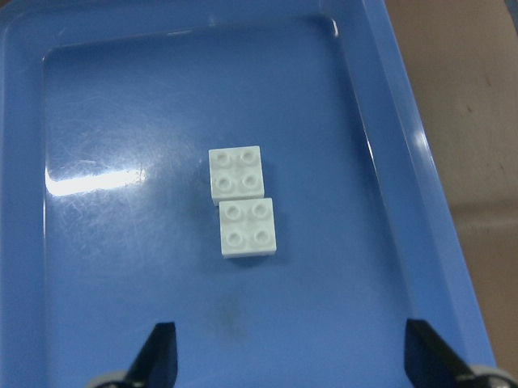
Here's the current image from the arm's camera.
**From this photo, how wide is the block at (247, 226)?**
3.1 centimeters.

**What distance is the block at (247, 226) from the camera at?**
22.2 centimeters.

